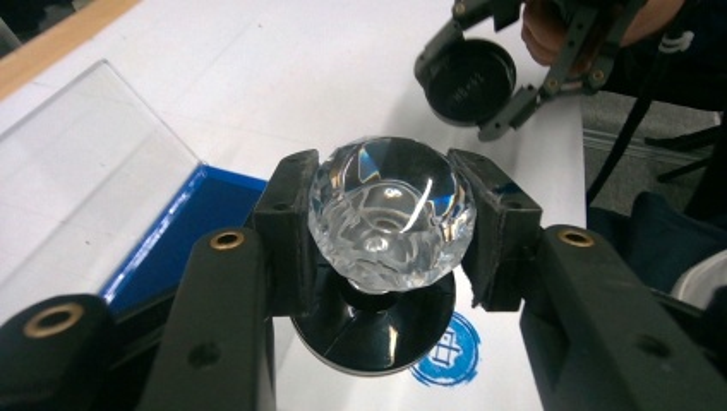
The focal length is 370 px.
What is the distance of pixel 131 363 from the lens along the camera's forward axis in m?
0.062

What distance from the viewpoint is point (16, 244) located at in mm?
244

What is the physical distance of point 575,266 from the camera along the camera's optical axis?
6.6 centimetres

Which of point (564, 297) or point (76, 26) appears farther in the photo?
point (76, 26)

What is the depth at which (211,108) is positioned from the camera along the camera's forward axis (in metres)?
0.324

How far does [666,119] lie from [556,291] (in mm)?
1669

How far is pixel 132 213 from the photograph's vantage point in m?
0.258

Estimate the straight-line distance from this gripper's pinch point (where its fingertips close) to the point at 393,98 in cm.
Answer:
23.9

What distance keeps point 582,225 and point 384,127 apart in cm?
16.1

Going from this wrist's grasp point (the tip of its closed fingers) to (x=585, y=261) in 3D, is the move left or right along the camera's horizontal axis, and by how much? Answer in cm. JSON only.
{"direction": "right", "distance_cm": 3.6}

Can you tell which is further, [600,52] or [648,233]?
[648,233]

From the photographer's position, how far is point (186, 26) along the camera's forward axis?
1.329 feet

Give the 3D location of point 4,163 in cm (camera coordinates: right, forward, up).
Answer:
(-17.3, 17.8, 2.1)

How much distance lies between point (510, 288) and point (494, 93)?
165 mm

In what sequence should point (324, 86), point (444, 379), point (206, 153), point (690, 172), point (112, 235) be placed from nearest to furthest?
point (444, 379) < point (112, 235) < point (206, 153) < point (324, 86) < point (690, 172)

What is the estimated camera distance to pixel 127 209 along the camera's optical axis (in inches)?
10.23

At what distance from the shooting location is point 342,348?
103 millimetres

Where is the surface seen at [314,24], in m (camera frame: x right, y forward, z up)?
(-0.054, 0.403, 0.197)

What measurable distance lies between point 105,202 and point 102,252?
4.2 centimetres

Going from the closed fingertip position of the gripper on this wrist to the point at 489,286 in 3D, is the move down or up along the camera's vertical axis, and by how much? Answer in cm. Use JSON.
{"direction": "down", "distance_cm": 2.2}

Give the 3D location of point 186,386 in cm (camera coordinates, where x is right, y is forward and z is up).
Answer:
(-2.2, 4.5, -2.2)

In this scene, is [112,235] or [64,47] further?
[64,47]

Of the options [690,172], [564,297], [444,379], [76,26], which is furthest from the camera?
[690,172]

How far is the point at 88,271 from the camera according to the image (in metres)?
0.232

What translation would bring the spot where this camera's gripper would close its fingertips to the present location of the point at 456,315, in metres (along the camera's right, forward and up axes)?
(0.049, 0.106, -0.068)

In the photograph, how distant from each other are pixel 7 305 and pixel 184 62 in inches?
9.91

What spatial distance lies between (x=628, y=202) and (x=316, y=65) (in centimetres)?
114.2
